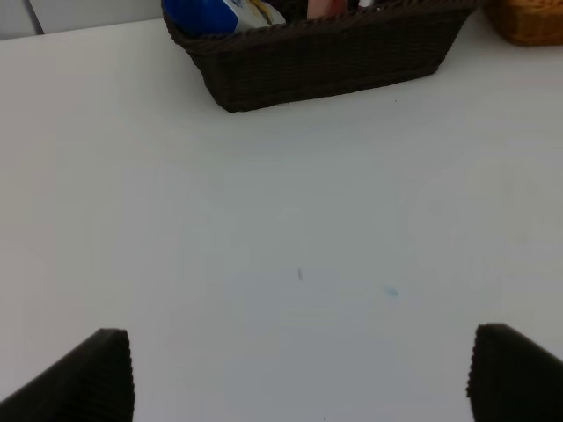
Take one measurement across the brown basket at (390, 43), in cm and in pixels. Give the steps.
True span ≈ 24.7 cm
Edges: (194, 62), (456, 34)
Span in the image = √((456 - 194)² + (62 - 34)²) = 263 px
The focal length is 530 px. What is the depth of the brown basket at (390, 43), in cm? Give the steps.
Depth = focal length · true span / span in the image = 530 · 24.7 / 263 = 49.8 cm
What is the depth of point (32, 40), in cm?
59.8
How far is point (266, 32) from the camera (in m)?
0.452
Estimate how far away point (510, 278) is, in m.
0.420
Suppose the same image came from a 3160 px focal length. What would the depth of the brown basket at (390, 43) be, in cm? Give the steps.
Depth = focal length · true span / span in the image = 3160 · 24.7 / 263 = 296.8 cm
